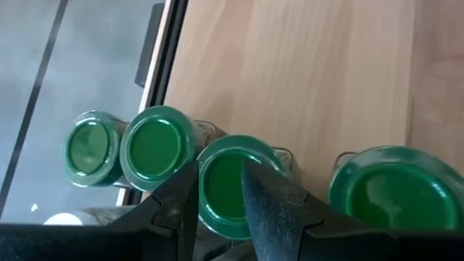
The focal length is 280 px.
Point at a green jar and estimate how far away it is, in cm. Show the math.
Location: (163, 139)
Edge pixels: (123, 168), (190, 119)
Span in pixels = √((190 − 123)² + (168 − 119)²) = 83 px
Actual span ≈ 4.3 cm
Depth = focal length × actual span / span in pixels = 280 × 4.3 / 83 = 14.5 cm
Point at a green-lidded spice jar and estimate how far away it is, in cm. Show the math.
Location: (94, 170)
Edge pixels: (91, 185), (97, 111)
Span in pixels = √((97 − 91)² + (185 − 111)²) = 74 px
Actual span ≈ 4.2 cm
Depth = focal length × actual span / span in pixels = 280 × 4.2 / 74 = 15.9 cm
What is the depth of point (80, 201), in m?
1.350
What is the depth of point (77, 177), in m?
0.156
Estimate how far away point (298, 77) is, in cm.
22.7
